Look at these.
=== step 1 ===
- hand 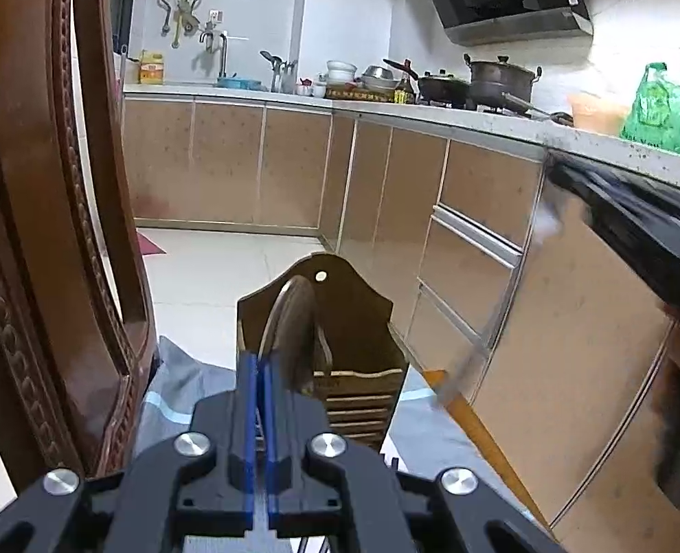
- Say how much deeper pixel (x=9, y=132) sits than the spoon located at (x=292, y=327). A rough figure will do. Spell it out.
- two centimetres
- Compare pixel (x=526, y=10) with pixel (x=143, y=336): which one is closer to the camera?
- pixel (x=143, y=336)
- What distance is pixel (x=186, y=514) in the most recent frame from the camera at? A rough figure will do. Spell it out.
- seven centimetres
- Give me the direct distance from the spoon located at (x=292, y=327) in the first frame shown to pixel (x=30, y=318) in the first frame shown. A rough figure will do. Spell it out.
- fourteen centimetres
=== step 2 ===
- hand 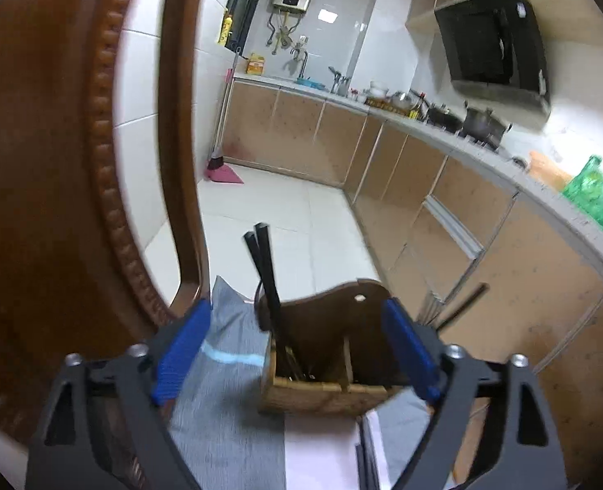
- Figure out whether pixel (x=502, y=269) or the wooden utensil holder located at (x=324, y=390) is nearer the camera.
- the wooden utensil holder located at (x=324, y=390)
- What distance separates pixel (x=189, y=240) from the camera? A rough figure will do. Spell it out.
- twenty-six centimetres
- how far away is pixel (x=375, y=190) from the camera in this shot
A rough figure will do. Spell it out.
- one hundred fifty-one centimetres
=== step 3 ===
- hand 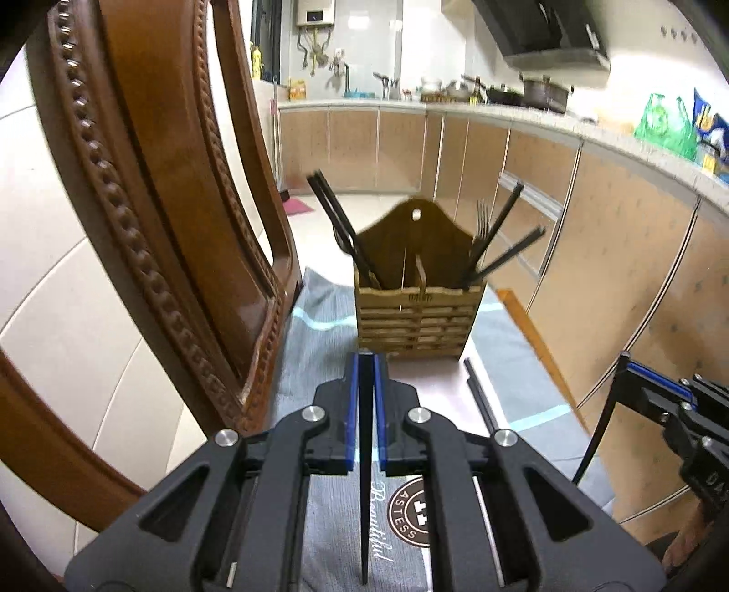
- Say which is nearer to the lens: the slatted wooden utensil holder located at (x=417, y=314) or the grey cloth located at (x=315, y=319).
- the slatted wooden utensil holder
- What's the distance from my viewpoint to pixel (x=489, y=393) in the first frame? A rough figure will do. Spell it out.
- ninety-four centimetres
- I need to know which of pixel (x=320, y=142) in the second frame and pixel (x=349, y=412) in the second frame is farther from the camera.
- pixel (x=320, y=142) in the second frame
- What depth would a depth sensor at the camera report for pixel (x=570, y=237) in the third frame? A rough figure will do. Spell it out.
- sixty-three centimetres
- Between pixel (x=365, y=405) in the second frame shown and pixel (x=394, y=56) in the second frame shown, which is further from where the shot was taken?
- pixel (x=394, y=56) in the second frame shown
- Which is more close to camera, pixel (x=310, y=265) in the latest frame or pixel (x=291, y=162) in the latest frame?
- pixel (x=310, y=265) in the latest frame
